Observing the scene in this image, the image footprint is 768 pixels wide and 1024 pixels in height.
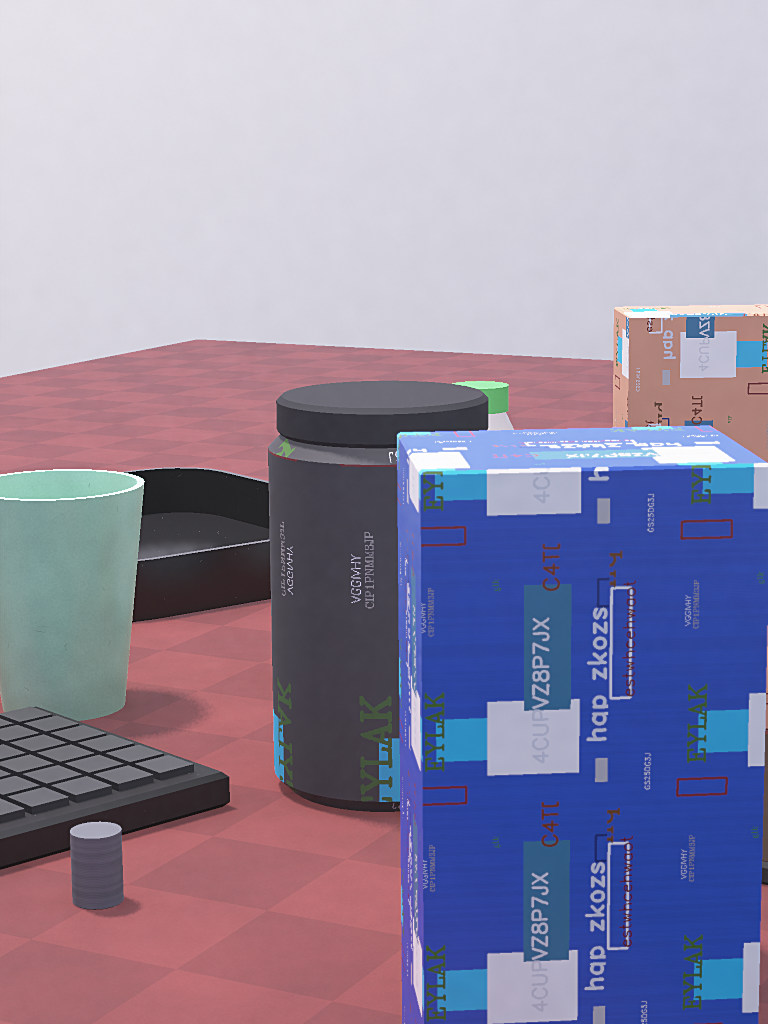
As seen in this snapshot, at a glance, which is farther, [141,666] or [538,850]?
[141,666]

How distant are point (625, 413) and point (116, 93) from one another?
2952 millimetres

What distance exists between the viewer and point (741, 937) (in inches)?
22.50

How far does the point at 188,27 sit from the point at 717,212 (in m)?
1.127

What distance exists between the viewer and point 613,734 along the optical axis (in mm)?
558

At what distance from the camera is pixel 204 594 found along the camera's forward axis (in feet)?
3.798

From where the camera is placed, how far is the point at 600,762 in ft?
1.835

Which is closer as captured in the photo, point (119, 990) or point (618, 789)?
point (618, 789)

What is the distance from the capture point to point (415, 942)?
0.587m

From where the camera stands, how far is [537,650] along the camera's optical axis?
0.553 m

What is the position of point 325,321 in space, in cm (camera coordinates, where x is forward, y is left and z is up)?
(396.4, 10.5, 34.2)

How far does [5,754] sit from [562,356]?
11.098ft

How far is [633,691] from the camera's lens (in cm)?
55.7

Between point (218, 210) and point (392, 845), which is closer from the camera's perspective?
point (392, 845)

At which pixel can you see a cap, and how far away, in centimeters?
[96, 865], 73.4 centimeters

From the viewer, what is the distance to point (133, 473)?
55.00 inches

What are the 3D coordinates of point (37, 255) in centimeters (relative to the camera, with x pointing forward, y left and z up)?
(372.4, 58.4, 43.3)

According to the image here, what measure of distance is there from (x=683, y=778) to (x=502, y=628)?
6.2cm
